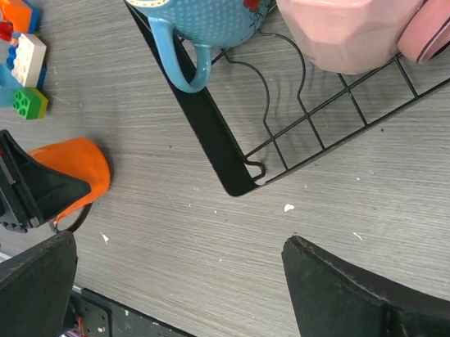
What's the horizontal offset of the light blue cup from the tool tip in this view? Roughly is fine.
Just about 25 millimetres right.
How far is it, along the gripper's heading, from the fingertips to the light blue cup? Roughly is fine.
179 millimetres forward.
